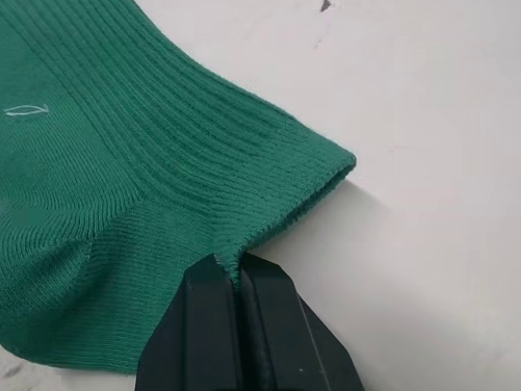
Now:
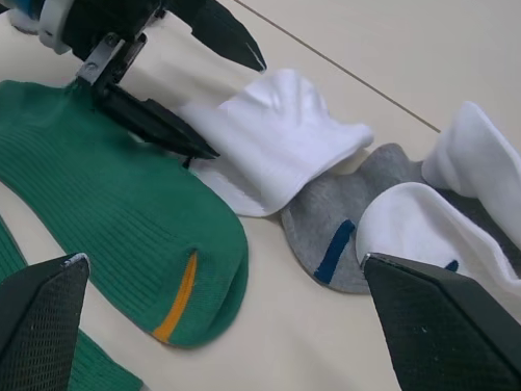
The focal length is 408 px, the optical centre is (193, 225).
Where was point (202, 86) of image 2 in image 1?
out of view
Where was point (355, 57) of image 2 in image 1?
out of view
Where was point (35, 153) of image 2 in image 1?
out of view
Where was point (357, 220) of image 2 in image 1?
out of view
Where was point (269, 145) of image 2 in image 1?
out of view
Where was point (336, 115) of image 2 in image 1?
out of view
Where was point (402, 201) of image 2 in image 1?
out of view
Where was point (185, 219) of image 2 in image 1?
out of view
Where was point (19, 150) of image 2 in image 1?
out of view
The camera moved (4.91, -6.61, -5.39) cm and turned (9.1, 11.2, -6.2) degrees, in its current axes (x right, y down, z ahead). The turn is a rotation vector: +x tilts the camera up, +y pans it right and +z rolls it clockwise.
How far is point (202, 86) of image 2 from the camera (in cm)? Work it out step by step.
Same point in image 1: out of view, so can't triangulate
Estimated depth ~ 29.7 cm
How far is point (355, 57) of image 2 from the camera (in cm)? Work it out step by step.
Same point in image 1: out of view, so can't triangulate
Estimated depth ~ 33.8 cm
